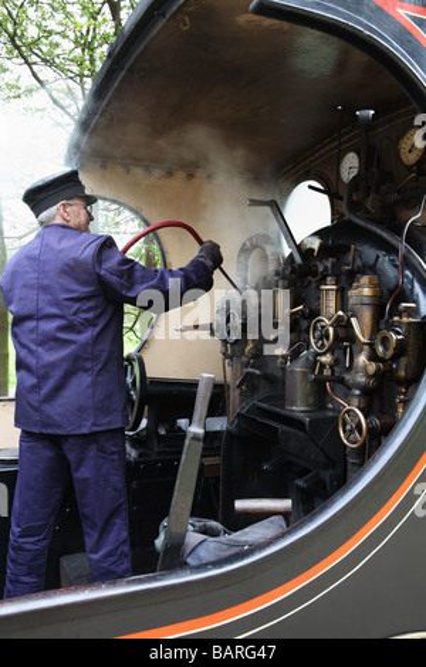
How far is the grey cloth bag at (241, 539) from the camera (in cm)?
168.4
